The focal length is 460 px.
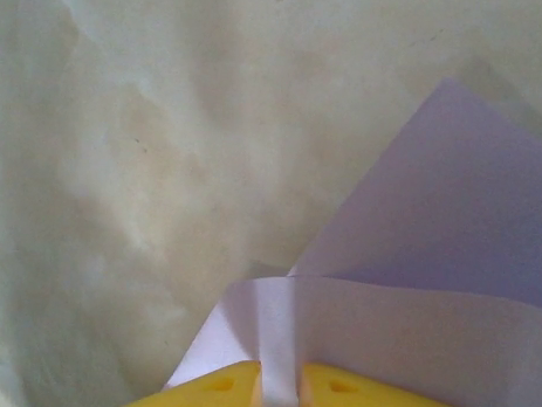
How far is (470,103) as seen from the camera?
0.070 meters

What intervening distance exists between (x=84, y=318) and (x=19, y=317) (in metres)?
0.039

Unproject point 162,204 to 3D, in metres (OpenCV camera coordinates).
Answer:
(-0.026, 0.000, 0.112)

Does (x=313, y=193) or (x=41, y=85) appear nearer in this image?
(x=313, y=193)

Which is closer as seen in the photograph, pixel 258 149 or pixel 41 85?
pixel 258 149

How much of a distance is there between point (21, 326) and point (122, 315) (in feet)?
0.187

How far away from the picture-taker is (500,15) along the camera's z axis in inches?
2.62

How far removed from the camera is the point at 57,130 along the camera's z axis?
0.134 metres

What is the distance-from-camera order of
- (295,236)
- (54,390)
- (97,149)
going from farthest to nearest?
(54,390)
(97,149)
(295,236)

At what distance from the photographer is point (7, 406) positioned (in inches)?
6.75

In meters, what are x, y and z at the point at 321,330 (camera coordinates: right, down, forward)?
(0.009, 0.024, 0.085)

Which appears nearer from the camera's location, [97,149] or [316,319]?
[316,319]

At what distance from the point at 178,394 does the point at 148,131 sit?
6.3cm

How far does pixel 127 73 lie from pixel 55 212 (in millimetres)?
52

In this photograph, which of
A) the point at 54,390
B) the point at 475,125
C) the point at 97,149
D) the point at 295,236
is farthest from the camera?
the point at 54,390

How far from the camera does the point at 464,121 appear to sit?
70mm

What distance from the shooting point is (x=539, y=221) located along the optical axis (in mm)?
64

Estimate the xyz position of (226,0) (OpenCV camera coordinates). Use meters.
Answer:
(-0.009, -0.042, 0.095)

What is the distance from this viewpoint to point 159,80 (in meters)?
0.108

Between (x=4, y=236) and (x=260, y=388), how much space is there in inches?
4.67

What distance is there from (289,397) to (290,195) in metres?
0.041

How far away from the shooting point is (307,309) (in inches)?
3.43

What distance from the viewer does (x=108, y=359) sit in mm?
132
